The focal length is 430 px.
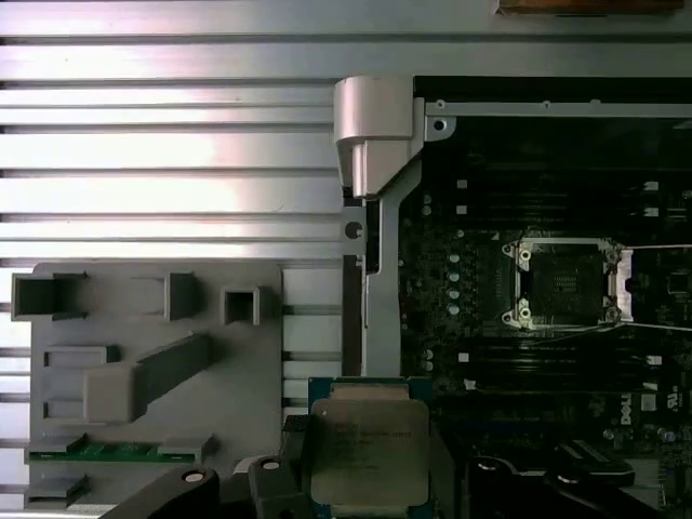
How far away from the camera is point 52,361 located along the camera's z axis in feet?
1.176

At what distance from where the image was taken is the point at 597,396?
0.342 metres

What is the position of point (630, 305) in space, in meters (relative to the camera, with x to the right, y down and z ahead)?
(0.226, 0.033, 0.334)

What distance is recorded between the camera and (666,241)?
0.344 meters

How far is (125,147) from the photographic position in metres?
0.377

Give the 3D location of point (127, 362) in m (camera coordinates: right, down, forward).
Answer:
(-0.123, 0.056, 0.241)

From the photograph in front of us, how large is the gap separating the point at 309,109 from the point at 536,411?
1.034ft

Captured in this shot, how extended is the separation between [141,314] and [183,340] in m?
0.061

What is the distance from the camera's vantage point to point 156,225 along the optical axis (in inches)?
14.80

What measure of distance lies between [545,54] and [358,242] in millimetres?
286

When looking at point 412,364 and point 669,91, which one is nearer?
point 669,91

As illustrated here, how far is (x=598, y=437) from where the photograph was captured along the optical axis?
34.2cm

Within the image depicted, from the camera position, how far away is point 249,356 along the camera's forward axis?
0.365 m

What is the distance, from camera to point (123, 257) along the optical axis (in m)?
0.375

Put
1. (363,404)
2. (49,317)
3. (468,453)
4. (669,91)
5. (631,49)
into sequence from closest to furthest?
(468,453)
(363,404)
(669,91)
(49,317)
(631,49)

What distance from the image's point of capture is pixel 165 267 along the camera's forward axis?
36.9 cm

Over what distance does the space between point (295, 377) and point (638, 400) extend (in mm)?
281

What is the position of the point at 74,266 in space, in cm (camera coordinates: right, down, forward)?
(-23.5, 0.2, 37.0)

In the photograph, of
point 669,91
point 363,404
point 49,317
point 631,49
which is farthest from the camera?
point 631,49

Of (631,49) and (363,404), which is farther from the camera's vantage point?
(631,49)

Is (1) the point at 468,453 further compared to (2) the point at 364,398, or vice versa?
(2) the point at 364,398

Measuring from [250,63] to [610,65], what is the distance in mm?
314

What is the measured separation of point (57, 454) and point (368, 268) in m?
0.314
